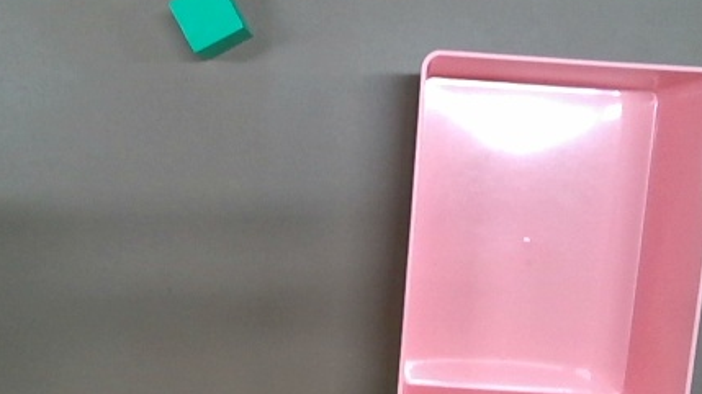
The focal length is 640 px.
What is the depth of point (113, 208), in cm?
61.0
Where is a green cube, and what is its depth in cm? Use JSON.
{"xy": [213, 26], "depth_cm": 53.8}
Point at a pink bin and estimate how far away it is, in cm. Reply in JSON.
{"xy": [567, 179], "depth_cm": 59.4}
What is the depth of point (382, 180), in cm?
60.0
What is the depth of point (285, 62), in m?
0.587
